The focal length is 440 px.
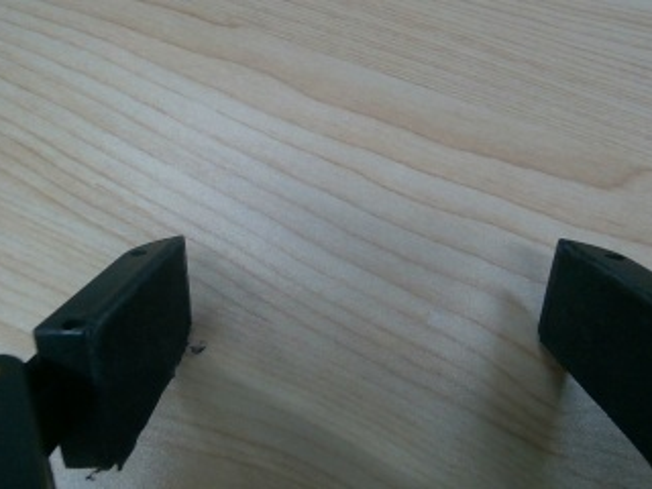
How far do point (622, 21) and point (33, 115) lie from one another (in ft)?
0.640

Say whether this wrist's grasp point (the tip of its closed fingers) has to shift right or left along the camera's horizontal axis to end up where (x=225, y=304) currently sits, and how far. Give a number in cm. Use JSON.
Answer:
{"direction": "left", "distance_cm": 3.2}

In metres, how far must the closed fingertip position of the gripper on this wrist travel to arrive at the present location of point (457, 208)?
0.032

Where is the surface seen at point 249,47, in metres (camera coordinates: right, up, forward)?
(-0.025, 0.065, 0.146)

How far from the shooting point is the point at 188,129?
0.130m

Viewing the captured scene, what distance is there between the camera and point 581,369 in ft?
0.260

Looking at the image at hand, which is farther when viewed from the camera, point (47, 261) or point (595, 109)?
point (595, 109)

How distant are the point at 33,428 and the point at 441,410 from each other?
0.075 meters

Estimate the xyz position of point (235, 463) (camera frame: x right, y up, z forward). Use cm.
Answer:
(-1.9, -4.5, 9.1)

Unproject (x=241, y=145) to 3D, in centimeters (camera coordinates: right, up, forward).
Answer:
(-2.4, 2.9, 12.7)

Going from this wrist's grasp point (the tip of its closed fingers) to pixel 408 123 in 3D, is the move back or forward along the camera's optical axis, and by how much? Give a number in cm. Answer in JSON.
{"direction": "forward", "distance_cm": 1.9}

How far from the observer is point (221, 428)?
0.094m

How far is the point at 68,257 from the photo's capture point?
0.366ft

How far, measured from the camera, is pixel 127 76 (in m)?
0.140

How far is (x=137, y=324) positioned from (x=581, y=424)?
9.1cm

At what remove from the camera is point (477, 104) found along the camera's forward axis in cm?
13.4

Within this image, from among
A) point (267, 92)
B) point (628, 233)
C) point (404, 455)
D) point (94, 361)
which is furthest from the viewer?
point (267, 92)

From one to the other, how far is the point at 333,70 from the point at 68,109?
0.272 feet

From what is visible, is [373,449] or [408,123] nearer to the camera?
[373,449]

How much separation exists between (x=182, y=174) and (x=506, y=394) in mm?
99

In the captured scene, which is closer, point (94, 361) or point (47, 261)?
point (94, 361)

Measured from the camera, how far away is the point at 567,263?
8.3cm

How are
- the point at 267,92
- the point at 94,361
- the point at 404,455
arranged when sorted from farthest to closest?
1. the point at 267,92
2. the point at 404,455
3. the point at 94,361

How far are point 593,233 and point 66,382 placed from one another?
0.120 meters

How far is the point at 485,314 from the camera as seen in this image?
10.5 centimetres

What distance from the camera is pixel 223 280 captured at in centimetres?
10.9

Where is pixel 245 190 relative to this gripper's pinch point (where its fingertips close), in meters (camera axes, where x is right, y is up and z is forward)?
(-0.030, 0.021, 0.008)
